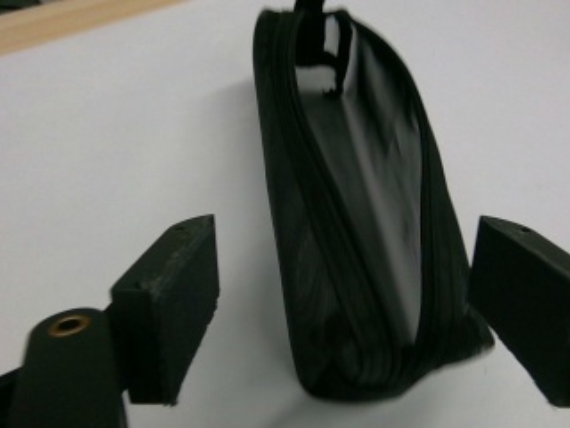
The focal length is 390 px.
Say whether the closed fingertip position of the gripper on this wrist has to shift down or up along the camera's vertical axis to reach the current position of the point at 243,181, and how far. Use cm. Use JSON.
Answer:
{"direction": "up", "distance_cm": 2.7}

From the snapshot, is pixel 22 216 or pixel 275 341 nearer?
pixel 275 341

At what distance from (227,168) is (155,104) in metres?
0.078

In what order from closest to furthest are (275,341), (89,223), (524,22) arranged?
(275,341), (89,223), (524,22)

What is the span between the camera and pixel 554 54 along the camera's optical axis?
1.060ft

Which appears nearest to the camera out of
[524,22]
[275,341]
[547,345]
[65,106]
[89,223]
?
[547,345]

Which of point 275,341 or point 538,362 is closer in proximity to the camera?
point 538,362

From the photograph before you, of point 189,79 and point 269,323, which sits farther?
point 189,79

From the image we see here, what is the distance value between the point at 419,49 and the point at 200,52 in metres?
0.181

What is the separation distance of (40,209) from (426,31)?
0.328 meters

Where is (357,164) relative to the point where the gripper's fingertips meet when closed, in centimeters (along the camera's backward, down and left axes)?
(-11.4, -3.6, -2.5)

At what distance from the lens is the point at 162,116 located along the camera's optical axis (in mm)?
264

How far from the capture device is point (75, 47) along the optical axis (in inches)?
12.07

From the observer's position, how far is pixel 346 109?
252mm

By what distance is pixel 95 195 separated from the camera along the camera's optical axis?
22.5 cm

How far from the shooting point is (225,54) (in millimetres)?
307

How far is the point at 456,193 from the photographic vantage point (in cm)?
23.1

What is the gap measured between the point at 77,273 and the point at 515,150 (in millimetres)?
276

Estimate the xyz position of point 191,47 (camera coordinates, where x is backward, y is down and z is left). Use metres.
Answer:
(-0.311, -0.132, 0.073)

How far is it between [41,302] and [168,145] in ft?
0.368

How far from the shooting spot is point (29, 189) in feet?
0.742

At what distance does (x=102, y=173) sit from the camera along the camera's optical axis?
23.5 cm

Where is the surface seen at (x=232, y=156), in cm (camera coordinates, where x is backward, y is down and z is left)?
(-24.5, -3.6, 3.2)

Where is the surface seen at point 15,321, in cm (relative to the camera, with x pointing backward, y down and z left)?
(-18.2, 4.9, 12.1)

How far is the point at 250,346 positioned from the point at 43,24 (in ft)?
1.029

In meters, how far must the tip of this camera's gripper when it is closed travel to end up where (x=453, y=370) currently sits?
0.106

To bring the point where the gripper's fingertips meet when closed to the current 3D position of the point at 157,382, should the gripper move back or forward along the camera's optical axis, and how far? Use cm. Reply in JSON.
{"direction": "back", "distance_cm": 4.2}
